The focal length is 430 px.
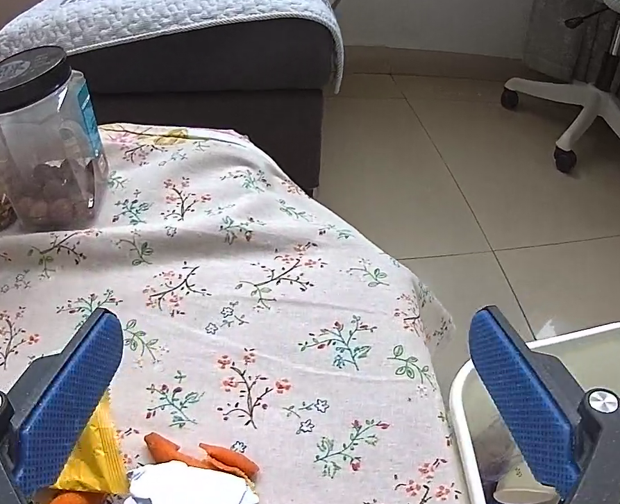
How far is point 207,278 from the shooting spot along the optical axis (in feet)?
1.133

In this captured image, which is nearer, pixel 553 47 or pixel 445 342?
pixel 445 342

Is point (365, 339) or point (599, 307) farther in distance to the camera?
point (599, 307)

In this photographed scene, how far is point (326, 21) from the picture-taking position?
0.526 metres

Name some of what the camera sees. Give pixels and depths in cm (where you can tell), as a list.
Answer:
- grey daybed (194, 32): 51.4 cm
- white bin (575, 366)
- office chair (610, 5): 62.2 cm

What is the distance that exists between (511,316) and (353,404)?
0.478m

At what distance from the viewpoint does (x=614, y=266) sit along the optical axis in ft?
2.357

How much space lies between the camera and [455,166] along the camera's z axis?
91.7 centimetres

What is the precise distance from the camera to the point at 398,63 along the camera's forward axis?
121.8 centimetres

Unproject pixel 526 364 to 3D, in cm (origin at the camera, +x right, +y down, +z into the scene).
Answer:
(4.8, 2.6, 8.5)

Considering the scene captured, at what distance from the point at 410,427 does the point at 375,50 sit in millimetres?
1178

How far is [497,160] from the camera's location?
943mm

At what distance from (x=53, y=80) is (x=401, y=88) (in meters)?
1.071

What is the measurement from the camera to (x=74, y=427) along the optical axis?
0.080 metres

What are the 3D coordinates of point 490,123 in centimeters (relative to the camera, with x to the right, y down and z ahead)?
(49.7, -33.7, 106.3)

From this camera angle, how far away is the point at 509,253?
0.743 metres

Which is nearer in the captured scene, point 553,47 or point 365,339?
point 365,339

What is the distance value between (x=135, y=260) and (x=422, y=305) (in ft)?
0.891
